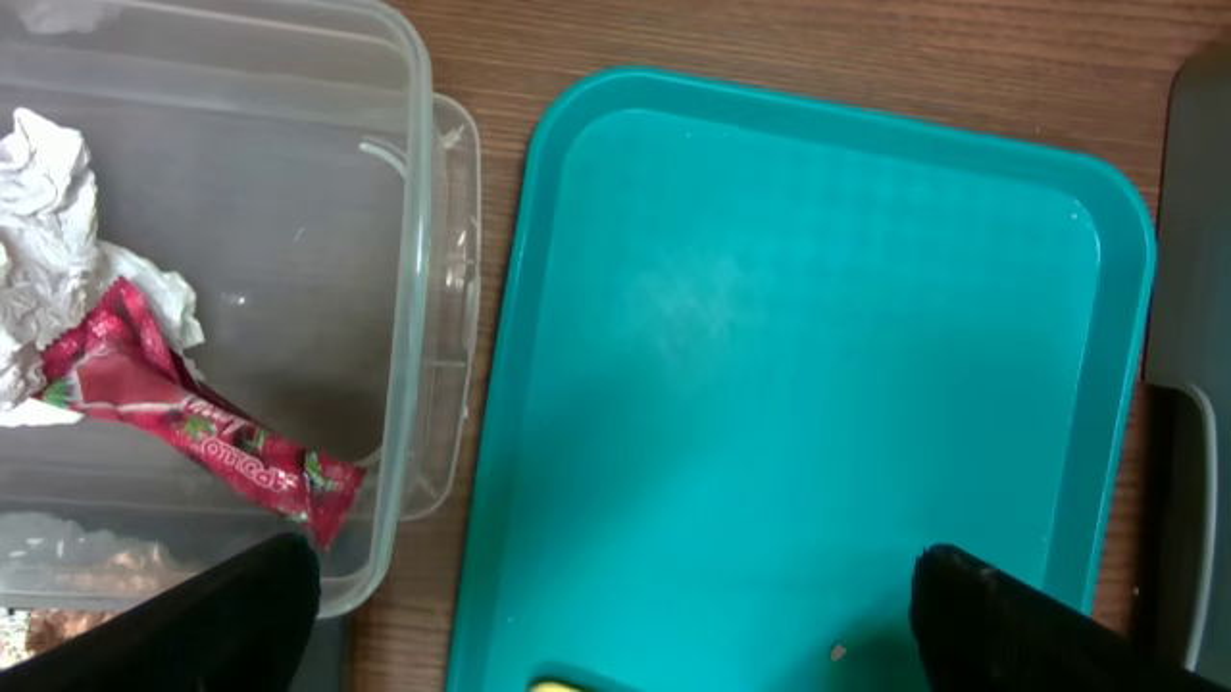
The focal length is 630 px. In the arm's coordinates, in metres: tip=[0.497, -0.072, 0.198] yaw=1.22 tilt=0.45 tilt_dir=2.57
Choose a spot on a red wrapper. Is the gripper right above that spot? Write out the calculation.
Red wrapper: at (183, 412)
Spot straight below the gripper: (569, 413)
Error right in the picture ≈ -0.136 m
Error up in the picture ≈ 0.009 m
Picture right, in the arm's axes = (cos(yaw), sin(yaw)) = (cos(1.22), sin(1.22)) = (0.344, 0.939)
Picture up, in the arm's axes = (-sin(yaw), cos(yaw)) = (-0.939, 0.344)
Move = error right × picture right + error up × picture up = -0.136 × (0.344, 0.939) + 0.009 × (-0.939, 0.344) = (-0.055, -0.125) m
Goal = tip + move = (0.497, -0.072) + (-0.055, -0.125) = (0.442, -0.197) m
Distance to move = √((-0.055)² + (-0.125)²) = 0.137 m
Lined up (within 0.02 m)? 0.137 ≥ 0.02, so no
